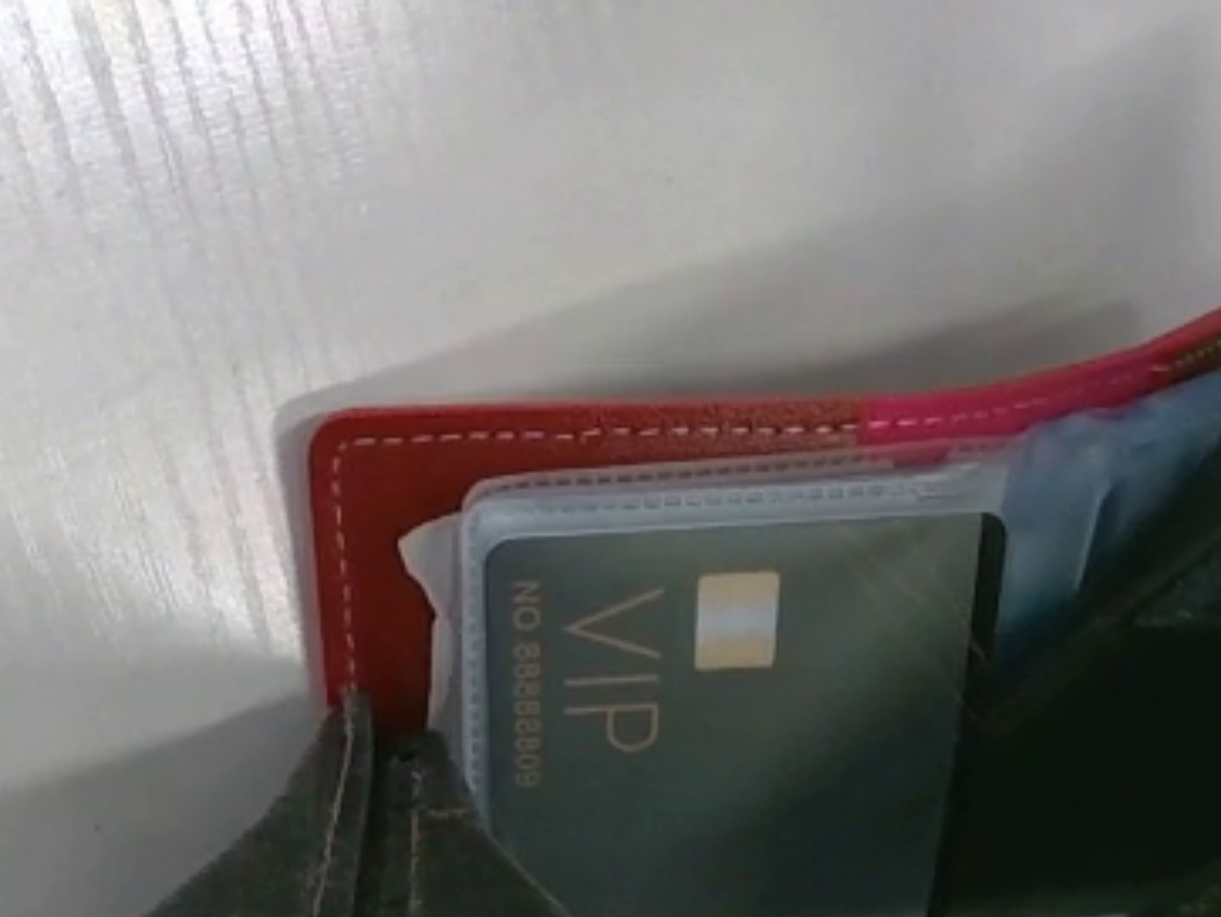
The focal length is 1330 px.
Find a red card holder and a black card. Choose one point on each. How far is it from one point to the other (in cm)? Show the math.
Red card holder: pixel (392, 470), depth ≈ 14.2 cm
Black card: pixel (730, 713), depth ≈ 14.2 cm
Difference in the image plane ≈ 4.5 cm
Depth difference = 14.2 - 14.2 = 0.0 cm
Distance = √(difference in the image plane² + depth difference²) = √(4.5² + 0.0²) = 4.5 cm
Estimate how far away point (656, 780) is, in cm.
14.5
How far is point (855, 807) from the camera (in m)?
0.148
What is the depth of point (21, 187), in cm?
12.4
